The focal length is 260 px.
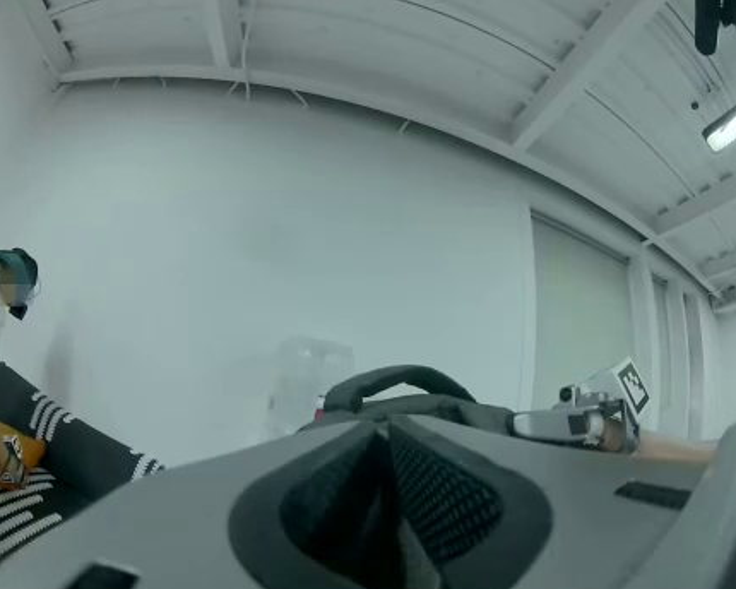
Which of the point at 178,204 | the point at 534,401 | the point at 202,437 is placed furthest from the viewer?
the point at 534,401

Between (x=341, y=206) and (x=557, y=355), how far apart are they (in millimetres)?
1522

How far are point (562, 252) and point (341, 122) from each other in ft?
5.791

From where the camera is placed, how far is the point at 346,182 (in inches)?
49.38

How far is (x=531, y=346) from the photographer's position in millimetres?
1220

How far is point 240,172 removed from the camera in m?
1.169

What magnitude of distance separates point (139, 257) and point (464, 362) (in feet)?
5.249

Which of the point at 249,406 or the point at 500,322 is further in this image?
the point at 500,322

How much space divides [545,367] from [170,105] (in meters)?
2.851

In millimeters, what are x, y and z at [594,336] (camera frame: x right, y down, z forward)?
(1619, 319, 1466)

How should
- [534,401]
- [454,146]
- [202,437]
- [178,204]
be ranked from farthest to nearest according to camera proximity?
[454,146] > [534,401] > [178,204] > [202,437]

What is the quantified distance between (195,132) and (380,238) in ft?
4.125

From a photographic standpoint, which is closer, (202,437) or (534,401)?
(202,437)

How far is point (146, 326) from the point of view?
36.24 inches

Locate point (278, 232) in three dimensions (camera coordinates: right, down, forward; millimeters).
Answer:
(-414, -285, 1127)

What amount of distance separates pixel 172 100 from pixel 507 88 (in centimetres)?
212.8

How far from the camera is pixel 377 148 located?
135.0 centimetres

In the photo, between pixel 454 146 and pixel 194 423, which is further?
pixel 454 146

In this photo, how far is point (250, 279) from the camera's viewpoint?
3.457 feet

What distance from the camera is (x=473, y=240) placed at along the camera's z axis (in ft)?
4.284

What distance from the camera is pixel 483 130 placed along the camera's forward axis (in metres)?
1.318

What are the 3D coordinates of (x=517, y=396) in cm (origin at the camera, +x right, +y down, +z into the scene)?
(74.6, 52.0, 113.4)

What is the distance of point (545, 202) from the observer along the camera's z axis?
153.9cm
